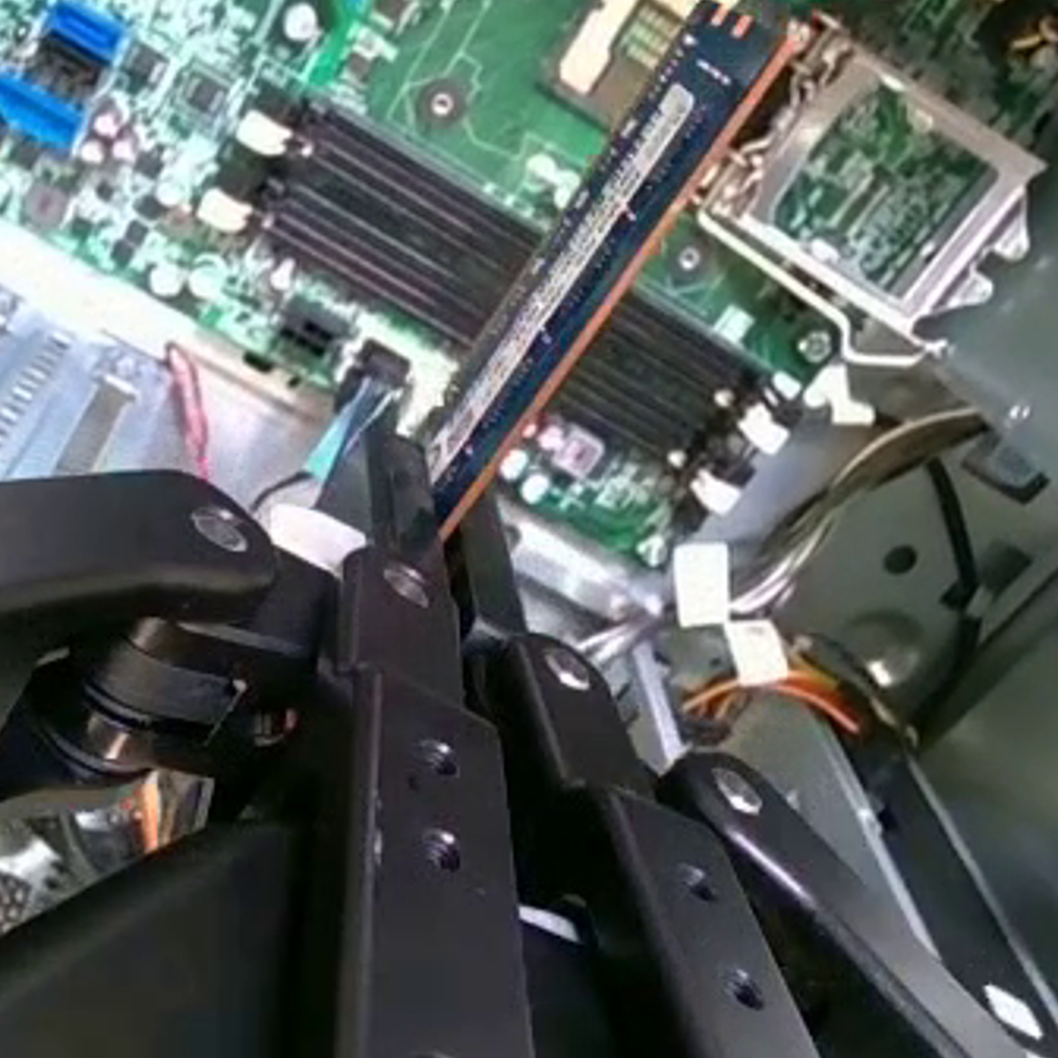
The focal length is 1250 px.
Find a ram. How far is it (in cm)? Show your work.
Location: (587, 247)
Endpoints: (431, 481), (751, 17)
Size in the image = sqrt((751 - 431)^2 + (481 - 17)^2) = 564 px
Actual size: about 5.9 cm
Distance from the camera = focal length * actual size / size in the image = 1250 * 5.9 / 564 = 13.1 cm
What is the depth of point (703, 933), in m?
0.085
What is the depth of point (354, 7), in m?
0.294
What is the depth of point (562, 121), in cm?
30.6
